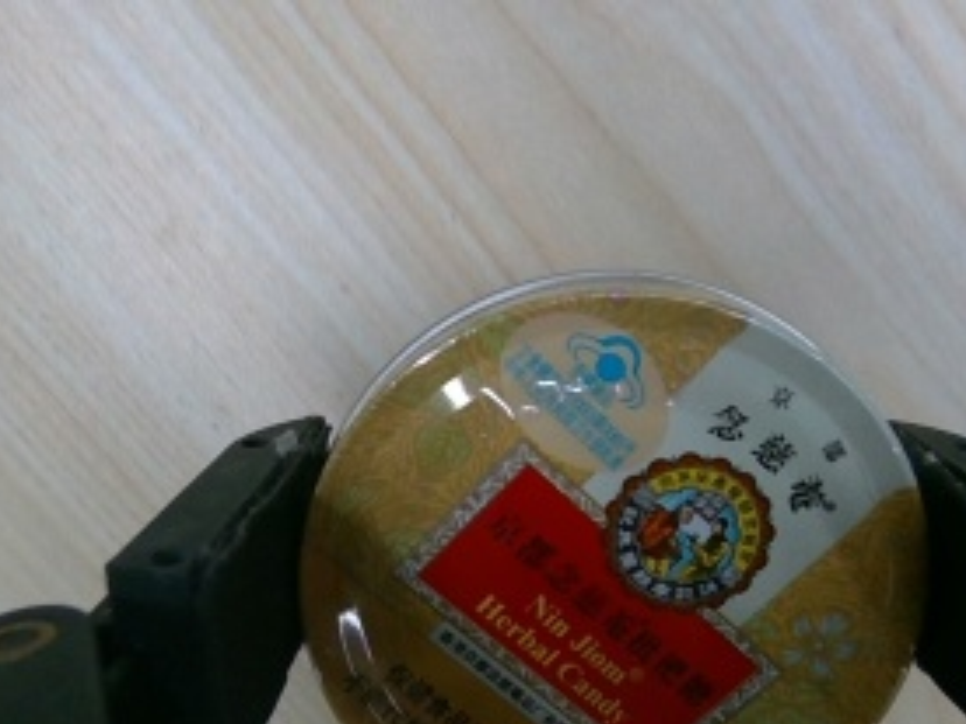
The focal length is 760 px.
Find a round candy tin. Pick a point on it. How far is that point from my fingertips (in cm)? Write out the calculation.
Where the fingertips would meet: pixel (594, 463), depth ≈ 11.2 cm
Round candy tin: pixel (614, 547), depth ≈ 7.2 cm
Ahead = object depth - fingertip depth = 7.2 - 11.2 = -4.0 cm
Right of the fingertips ≈ -0.1 cm
Down from the fingertips ≈ 0.6 cm
Total distance = √(ahead² + right² + down²) = √((-4.0)² + (-0.1)² + 0.6²) = 4.0 cm
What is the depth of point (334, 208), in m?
0.123
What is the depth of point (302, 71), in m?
0.119
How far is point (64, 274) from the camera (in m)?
0.123
